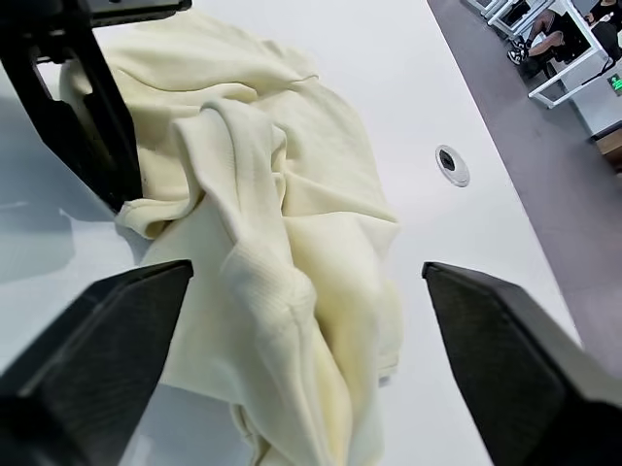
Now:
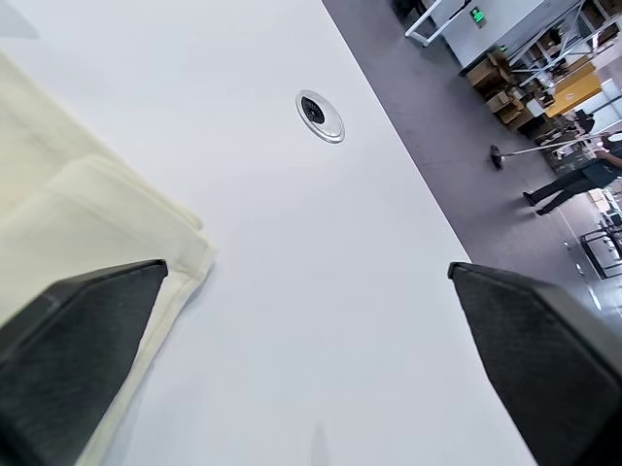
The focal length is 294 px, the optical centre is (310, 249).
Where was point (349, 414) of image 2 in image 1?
[451, 378]
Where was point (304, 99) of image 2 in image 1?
[442, 151]
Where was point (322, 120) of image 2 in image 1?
[453, 168]
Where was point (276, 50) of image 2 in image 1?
[425, 115]
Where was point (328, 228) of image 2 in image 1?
[449, 248]
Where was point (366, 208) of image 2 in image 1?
[480, 241]
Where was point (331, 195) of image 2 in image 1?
[453, 225]
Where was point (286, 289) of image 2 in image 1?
[416, 279]
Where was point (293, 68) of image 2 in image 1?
[435, 128]
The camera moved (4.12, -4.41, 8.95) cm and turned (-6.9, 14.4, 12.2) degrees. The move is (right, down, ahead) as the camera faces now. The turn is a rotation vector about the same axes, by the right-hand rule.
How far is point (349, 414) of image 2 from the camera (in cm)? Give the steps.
Match in image 1: (451, 378)
Lens distortion: small
Without the rotation = (451, 378) rotated by (6.9, -14.4, -12.2) degrees = (382, 308)
Shift in y = 308 - 414 = -106 px
Pixels from centre = 308 - 249 = 59 px
Depth = (focal length * move down - pixels from centre * move ahead) / shift = (294 * (-4.41) - 59 * 8.95) / (-106) = (-1296.54 - 528.05) / (-106) = -1824.59 / (-106) = 17.2 cm
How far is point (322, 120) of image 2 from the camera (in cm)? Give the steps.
Match in image 1: (453, 168)
Lens distortion: small
Without the rotation = (453, 168) rotated by (6.9, -14.4, -12.2) degrees = (352, 116)
Shift in x = 352 - 322 = 30 px
Pixels from centre = 352 - 310 = 42 px
Depth = (focal length * move right - pixels from centre * move ahead) / shift = (294 * 4.12 - 42 * 8.95) / 30 = (1211.28 - 375.9) / 30 = 835.38 / 30 = 27.8 cm
